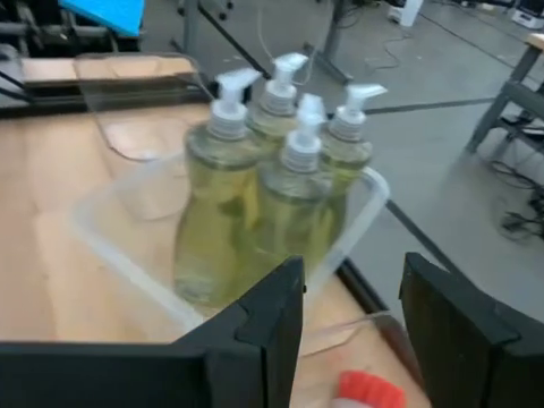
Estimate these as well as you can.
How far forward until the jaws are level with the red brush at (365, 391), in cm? Approx. 16.0 cm
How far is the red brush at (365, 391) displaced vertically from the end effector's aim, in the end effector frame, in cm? Down 22.4 cm
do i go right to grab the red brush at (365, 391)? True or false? True
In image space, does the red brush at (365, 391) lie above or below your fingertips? Below
